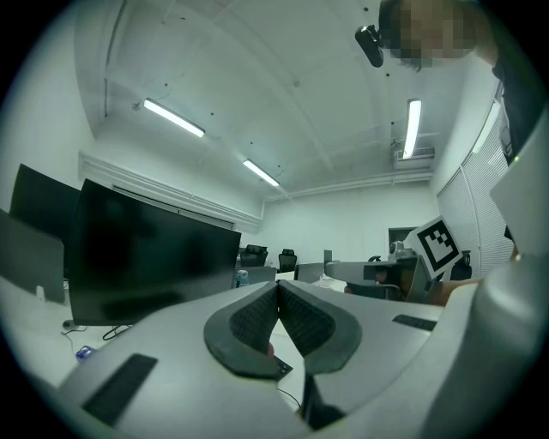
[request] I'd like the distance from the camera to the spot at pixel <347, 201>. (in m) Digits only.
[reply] 3.20
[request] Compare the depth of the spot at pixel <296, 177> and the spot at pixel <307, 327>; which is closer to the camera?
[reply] spot at pixel <307, 327>
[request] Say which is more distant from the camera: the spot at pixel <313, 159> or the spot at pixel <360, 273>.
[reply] spot at pixel <313, 159>
